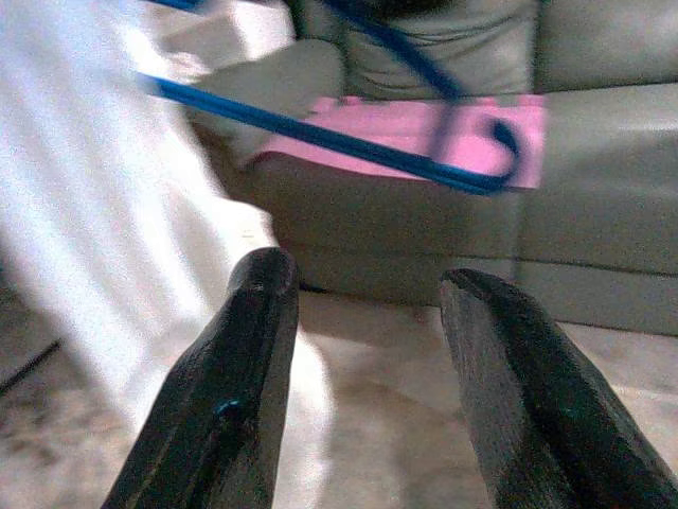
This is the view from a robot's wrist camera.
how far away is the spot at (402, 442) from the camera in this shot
About 79.8 centimetres
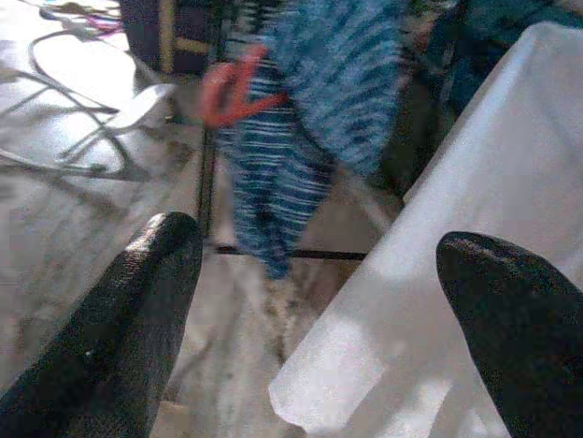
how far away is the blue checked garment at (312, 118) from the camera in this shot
About 31.2 centimetres
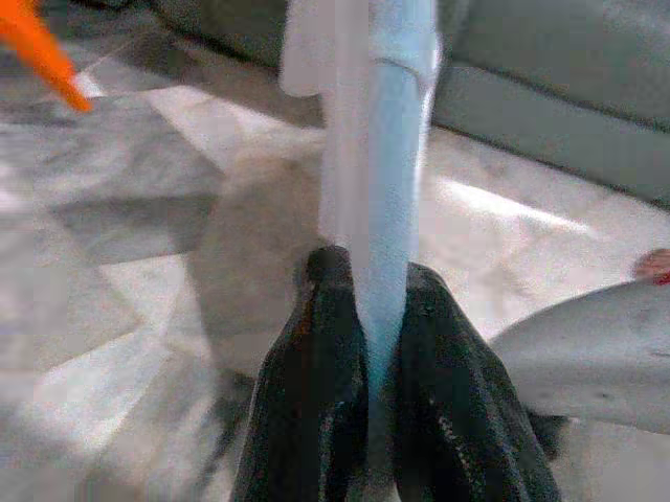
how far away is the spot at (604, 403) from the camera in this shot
About 25.7 centimetres
